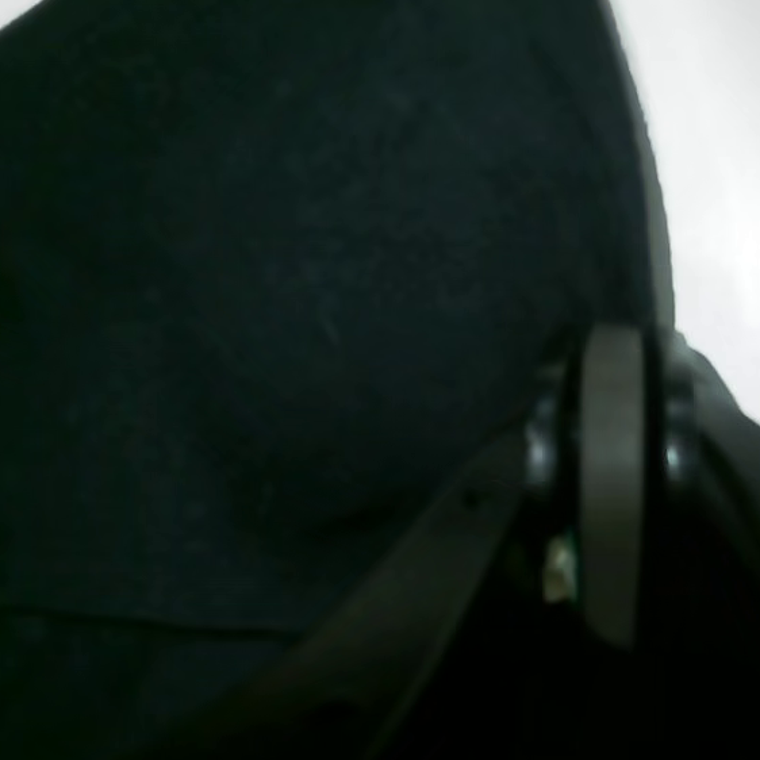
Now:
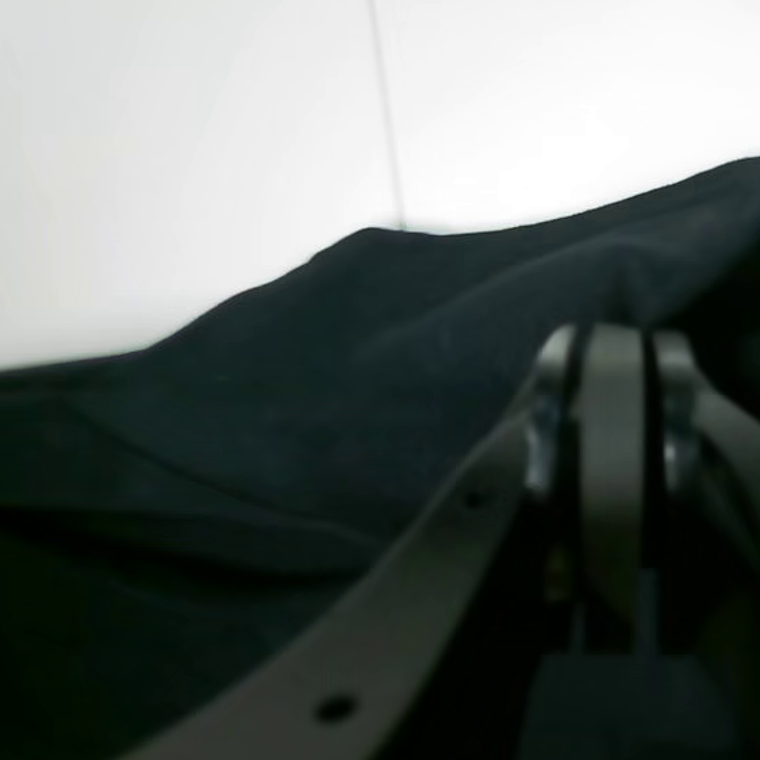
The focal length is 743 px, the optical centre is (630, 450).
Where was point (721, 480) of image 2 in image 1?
on the gripper
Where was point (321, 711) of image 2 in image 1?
on the gripper
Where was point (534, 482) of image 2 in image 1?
on the gripper
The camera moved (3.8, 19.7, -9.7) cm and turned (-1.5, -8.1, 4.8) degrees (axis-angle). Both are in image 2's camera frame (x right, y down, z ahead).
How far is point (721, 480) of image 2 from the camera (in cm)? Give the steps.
Same point in image 1: it moves with the camera, so can't triangulate
Estimated depth ≈ 9.3 cm
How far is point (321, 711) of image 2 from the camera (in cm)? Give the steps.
Same point in image 1: it moves with the camera, so can't triangulate
Estimated depth ≈ 5.8 cm
